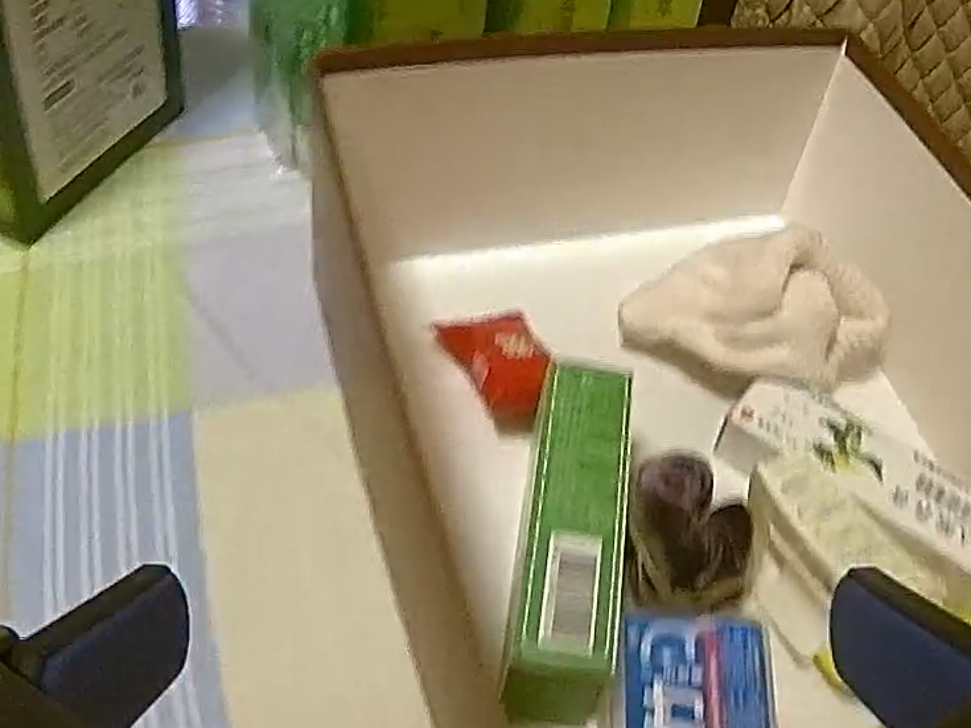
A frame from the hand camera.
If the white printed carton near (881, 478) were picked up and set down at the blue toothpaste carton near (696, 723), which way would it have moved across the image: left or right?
left
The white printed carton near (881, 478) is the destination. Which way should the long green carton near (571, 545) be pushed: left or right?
right
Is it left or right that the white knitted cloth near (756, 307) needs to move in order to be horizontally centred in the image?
left
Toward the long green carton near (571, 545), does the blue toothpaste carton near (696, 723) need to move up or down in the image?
up
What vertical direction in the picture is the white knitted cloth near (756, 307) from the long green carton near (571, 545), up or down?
up
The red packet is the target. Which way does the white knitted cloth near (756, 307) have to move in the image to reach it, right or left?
left
